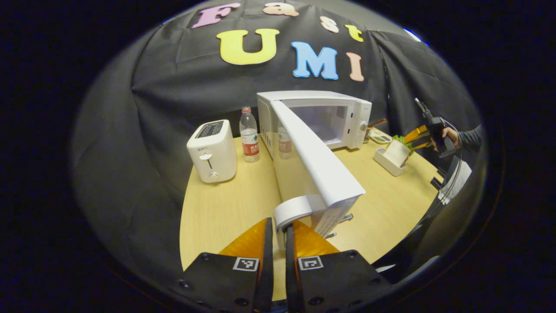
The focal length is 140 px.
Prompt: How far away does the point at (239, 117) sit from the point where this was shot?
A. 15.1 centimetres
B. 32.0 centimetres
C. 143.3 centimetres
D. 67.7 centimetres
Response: D.

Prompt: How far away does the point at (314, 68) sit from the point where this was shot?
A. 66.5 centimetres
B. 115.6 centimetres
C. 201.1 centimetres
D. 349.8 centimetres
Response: A.

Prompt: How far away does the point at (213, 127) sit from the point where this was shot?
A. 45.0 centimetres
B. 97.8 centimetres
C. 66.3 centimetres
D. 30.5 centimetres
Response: A.

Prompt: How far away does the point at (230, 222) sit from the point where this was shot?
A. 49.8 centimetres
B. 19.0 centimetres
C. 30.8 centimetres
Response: C.

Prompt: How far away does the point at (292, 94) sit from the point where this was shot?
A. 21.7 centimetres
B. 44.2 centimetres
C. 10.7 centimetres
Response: B.

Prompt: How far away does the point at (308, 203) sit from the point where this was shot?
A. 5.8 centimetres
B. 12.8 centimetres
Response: B.

